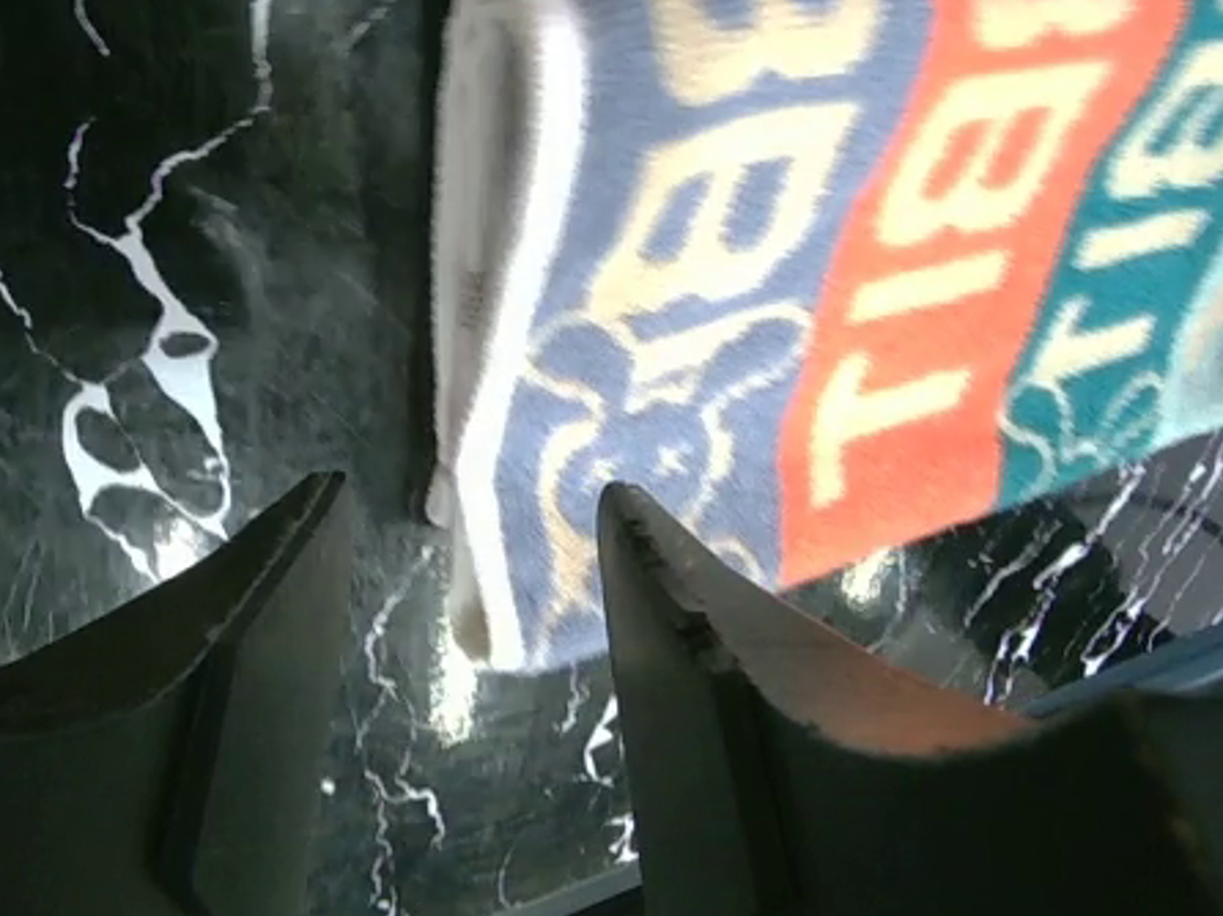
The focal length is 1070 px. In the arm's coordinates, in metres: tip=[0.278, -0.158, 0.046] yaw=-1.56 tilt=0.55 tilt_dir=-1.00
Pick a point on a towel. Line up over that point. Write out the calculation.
Towel: at (856, 229)
Where the gripper would land: (366, 367)
Error right in the image ≈ 0.080 m
Error up in the image ≈ 0.020 m
Image right, in the arm's axes = (cos(yaw), sin(yaw)) = (cos(-1.56), sin(-1.56)) = (0.011, -1.000)
Image up, in the arm's axes = (-sin(yaw), cos(yaw)) = (1.000, 0.011)
Move = error right × image right + error up × image up = 0.080 × (0.011, -1.000) + 0.020 × (1.000, 0.011) = (0.021, -0.080) m
Goal = tip + move = (0.278, -0.158) + (0.021, -0.080) = (0.299, -0.238) m
Length of the move = √(0.021² + (-0.080)²) = 0.083 m
Lined up already (within 0.02 m)? 0.083 ≥ 0.02, so no
